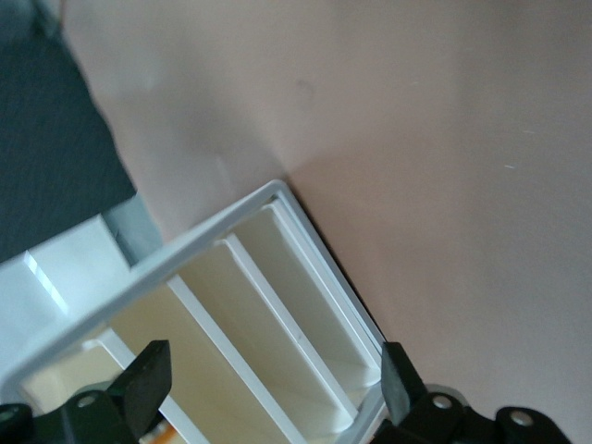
How far are the gripper fingertips from the bolt near (519,416)? [inches] Tell me briefly. That's about 3.9 in.
